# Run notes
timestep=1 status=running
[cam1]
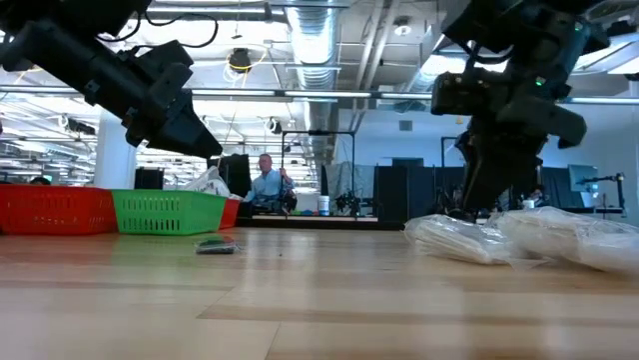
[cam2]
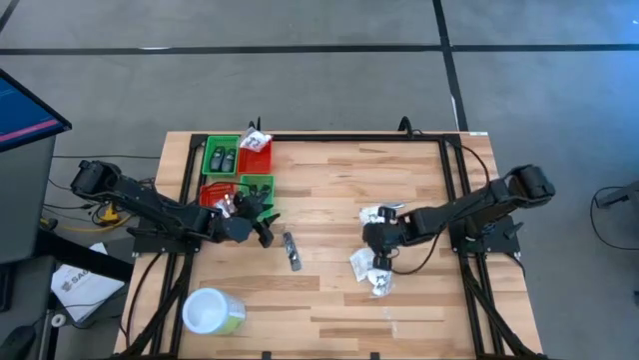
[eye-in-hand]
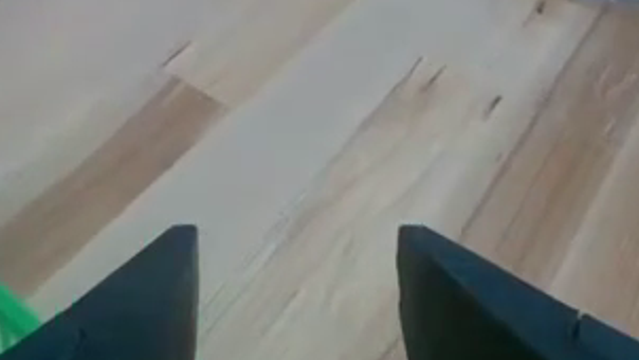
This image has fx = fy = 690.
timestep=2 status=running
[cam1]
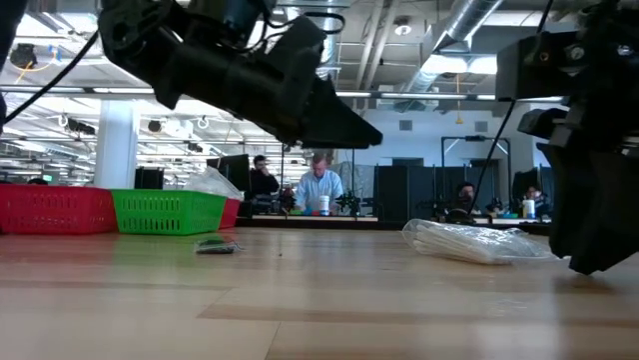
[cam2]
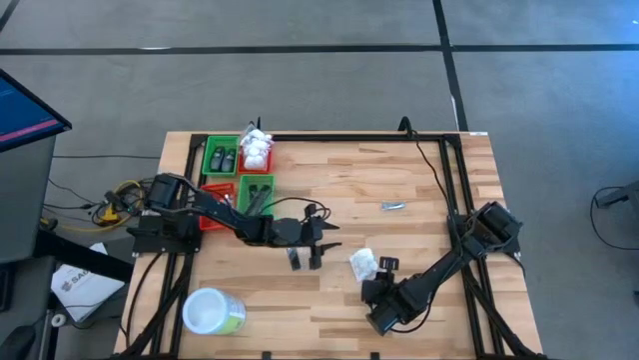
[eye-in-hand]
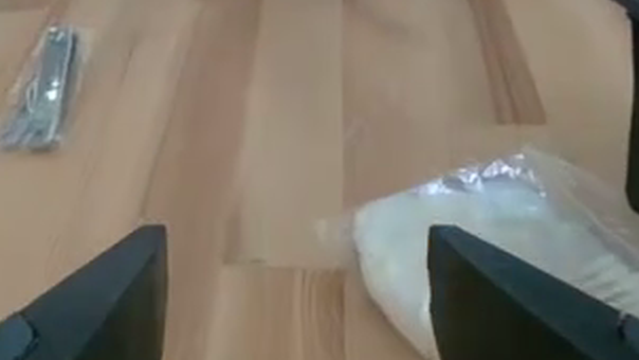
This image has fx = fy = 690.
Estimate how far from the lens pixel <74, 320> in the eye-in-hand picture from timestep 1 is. 2.7 inches
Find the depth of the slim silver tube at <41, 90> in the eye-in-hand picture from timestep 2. 12.6 inches
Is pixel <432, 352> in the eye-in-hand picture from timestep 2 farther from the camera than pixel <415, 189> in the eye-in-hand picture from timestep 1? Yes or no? no
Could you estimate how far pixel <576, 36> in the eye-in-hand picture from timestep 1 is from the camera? 12.9 inches
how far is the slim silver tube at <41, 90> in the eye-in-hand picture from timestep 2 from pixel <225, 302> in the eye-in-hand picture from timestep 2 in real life 6.2 inches
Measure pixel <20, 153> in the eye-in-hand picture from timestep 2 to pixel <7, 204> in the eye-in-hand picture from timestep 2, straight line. 1.2 inches
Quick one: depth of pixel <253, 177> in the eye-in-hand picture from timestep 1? 10.0 inches
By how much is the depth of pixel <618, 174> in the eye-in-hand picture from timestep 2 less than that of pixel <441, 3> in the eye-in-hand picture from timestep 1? 2.1 inches
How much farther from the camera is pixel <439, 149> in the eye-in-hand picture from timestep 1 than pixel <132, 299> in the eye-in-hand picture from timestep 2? 7.7 inches
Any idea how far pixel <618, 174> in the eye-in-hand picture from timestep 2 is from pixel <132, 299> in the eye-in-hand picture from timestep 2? 9.6 inches
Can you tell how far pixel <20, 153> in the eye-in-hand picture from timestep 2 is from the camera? 11.5 inches
